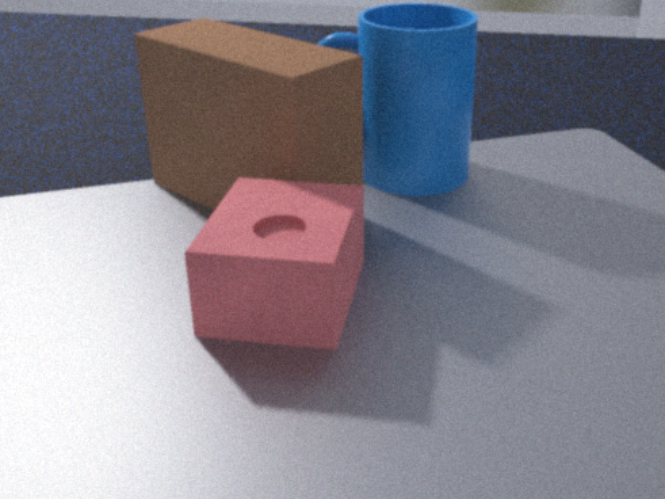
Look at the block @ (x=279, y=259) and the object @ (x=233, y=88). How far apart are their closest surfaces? Approximately 0.5 cm
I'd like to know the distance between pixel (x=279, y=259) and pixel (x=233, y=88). Approximately 12.7 cm
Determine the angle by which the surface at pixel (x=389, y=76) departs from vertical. Approximately 0°
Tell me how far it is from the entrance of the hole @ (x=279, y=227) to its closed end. Approximately 0.5 cm
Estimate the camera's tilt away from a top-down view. Approximately 60°
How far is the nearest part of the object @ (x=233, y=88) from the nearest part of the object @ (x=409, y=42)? Approximately 3.6 cm
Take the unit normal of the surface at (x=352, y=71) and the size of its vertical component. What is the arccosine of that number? Approximately 90°
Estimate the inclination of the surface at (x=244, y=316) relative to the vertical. Approximately 0°
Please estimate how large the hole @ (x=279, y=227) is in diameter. Approximately 2.5 cm
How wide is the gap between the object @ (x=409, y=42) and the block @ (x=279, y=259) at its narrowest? Approximately 8.5 cm
